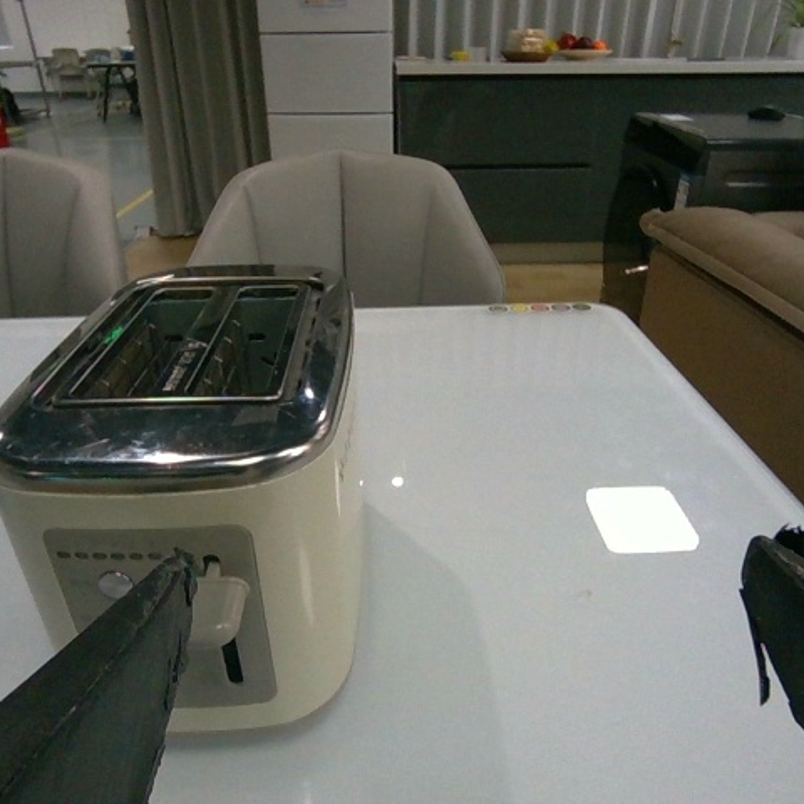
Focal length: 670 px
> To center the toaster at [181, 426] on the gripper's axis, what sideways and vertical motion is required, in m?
0.092 left, then 0.071 down
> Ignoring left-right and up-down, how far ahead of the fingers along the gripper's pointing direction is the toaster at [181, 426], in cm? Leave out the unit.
15.5
